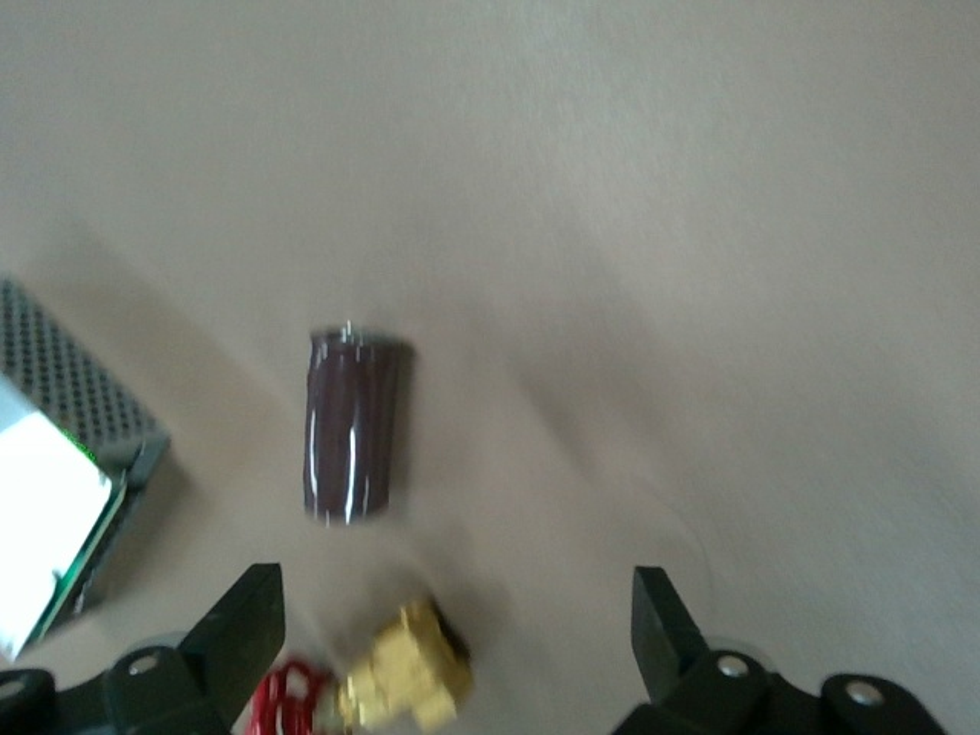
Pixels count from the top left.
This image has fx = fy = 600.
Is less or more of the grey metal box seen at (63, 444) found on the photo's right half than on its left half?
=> less
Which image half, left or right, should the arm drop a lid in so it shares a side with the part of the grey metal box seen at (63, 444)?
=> left
